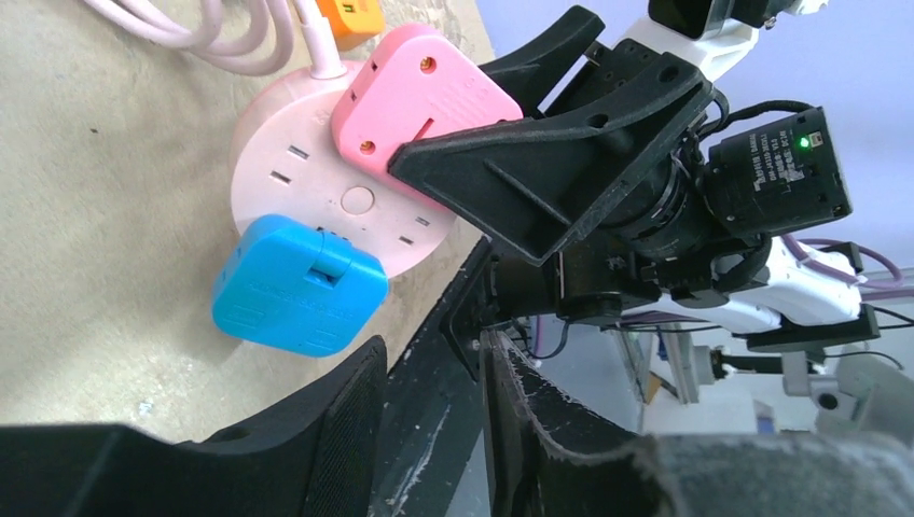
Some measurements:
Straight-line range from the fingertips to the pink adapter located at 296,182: 8.6 centimeters.
